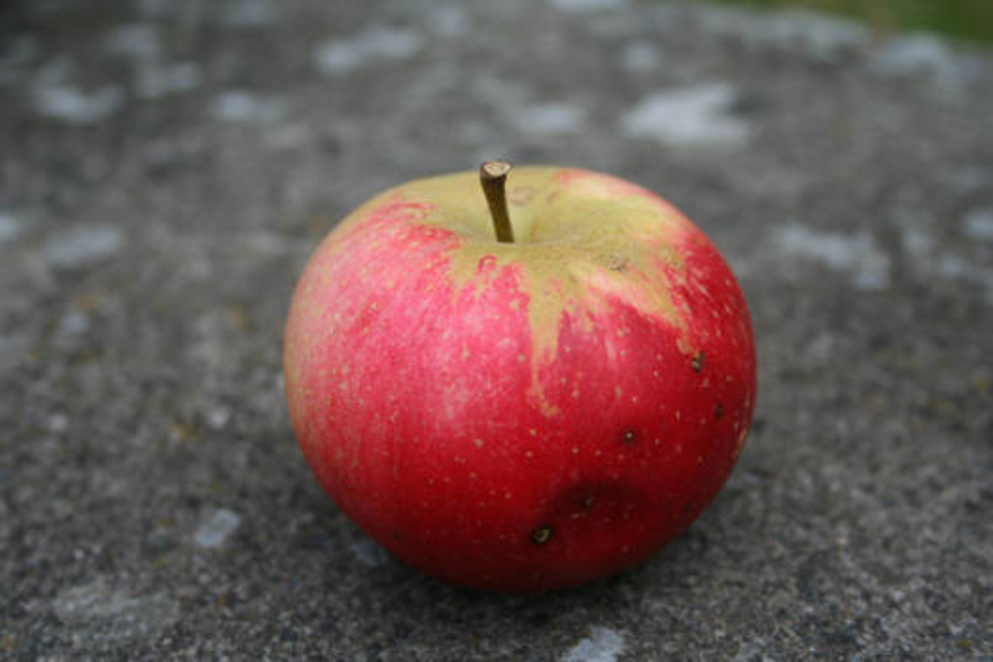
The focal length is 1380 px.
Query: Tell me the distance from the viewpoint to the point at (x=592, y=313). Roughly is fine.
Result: Depth: 8in.
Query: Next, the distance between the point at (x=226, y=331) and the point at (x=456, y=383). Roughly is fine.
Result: I get 4in.
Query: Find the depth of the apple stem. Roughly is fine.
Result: Close to 9in.
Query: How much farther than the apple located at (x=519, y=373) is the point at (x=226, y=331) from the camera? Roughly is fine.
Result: 3in behind.
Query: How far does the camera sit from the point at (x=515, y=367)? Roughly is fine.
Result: Somewhere near 8in.
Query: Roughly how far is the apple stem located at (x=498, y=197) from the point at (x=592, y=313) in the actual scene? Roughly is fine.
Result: Roughly 1in in a straight line.
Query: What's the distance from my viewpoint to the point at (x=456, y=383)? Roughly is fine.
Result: 8in or so.
